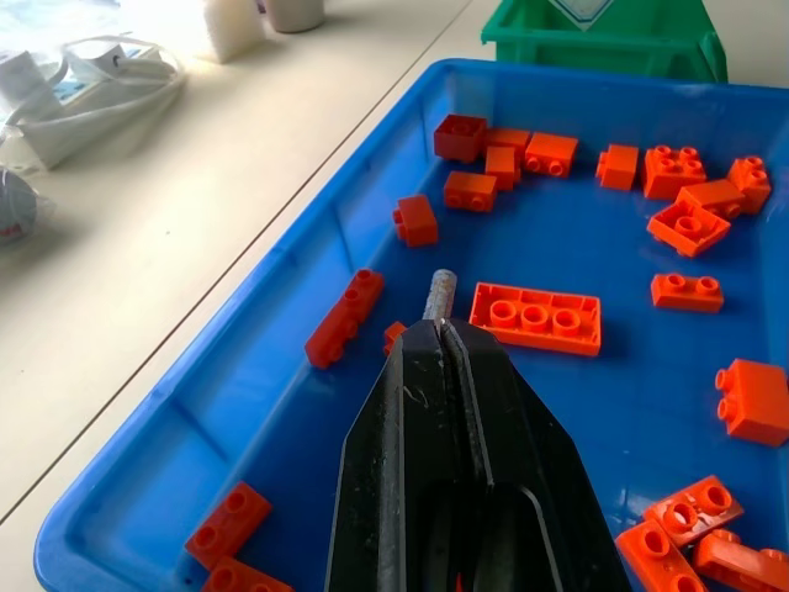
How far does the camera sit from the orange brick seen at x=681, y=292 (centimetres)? Around 23.1 cm.
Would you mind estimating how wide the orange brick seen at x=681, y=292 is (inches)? Something like 0.7 in.
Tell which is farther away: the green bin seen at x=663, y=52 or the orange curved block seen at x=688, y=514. The farther one is the green bin.
